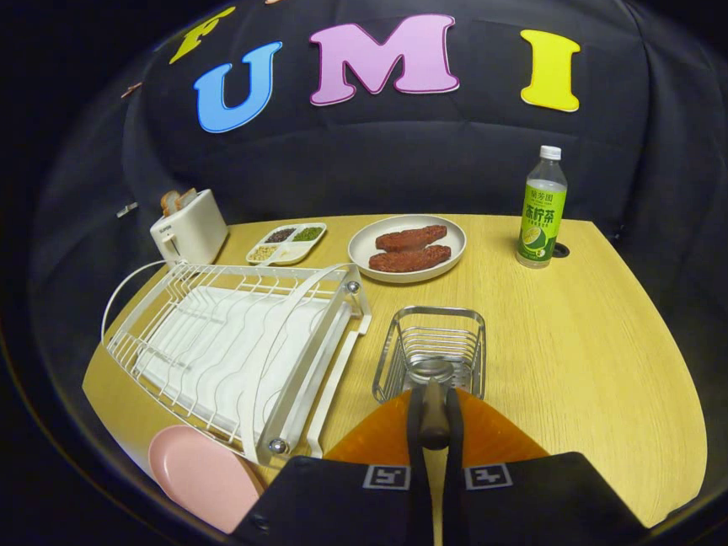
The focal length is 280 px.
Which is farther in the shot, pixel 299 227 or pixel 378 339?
pixel 299 227

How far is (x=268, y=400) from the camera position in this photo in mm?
261

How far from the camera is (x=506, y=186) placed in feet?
1.890

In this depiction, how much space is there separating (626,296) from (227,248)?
840mm

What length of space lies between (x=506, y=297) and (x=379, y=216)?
0.375 m

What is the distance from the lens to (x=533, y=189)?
0.310 meters

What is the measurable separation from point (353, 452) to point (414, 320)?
0.851 feet

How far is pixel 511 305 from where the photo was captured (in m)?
0.315

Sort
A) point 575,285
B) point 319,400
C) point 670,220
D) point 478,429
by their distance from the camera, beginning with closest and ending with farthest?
point 478,429, point 319,400, point 575,285, point 670,220

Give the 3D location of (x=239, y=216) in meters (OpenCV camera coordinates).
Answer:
(-0.412, -0.203, 0.815)

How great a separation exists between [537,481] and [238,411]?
12.08 inches

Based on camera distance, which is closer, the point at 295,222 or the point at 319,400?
the point at 319,400

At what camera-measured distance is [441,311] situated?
210 mm

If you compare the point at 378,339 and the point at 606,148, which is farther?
the point at 606,148

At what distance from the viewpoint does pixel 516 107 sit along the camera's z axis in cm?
45.1

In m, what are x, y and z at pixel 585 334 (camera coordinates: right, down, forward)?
(0.254, 0.084, 0.240)

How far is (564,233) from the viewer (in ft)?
1.401

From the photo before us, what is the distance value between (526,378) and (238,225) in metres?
0.833

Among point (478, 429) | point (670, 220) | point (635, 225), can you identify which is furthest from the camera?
point (635, 225)

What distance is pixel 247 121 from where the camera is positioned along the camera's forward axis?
60.2 centimetres

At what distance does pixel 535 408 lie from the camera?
0.190 m

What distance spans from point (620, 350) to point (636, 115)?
28.90 inches

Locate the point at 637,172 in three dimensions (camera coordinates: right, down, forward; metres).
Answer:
(0.724, -0.353, 0.430)
